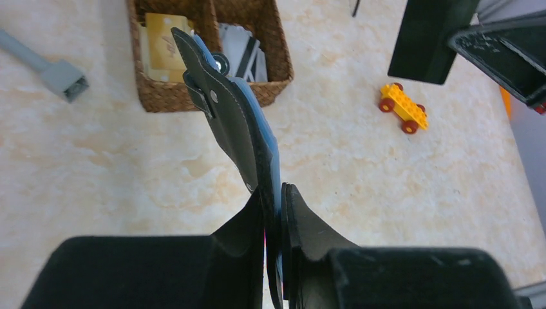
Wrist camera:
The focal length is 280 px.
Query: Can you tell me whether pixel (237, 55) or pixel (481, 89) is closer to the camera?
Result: pixel (237, 55)
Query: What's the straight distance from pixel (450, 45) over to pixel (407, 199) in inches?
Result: 12.9
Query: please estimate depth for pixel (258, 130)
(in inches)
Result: 4.5
